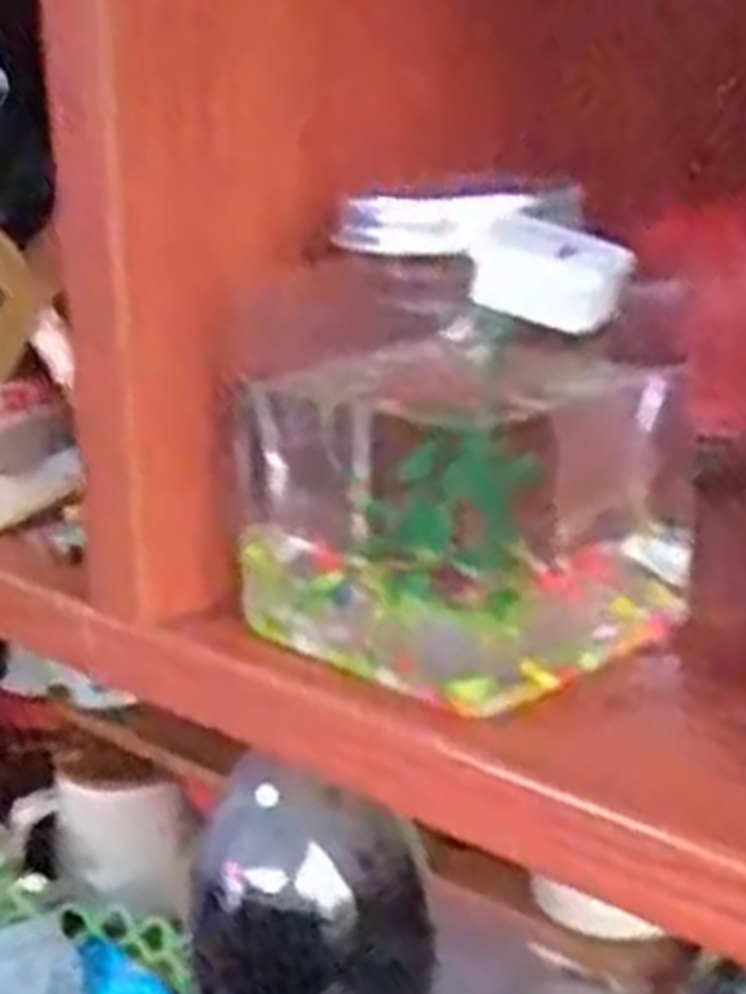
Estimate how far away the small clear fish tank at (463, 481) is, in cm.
36.1
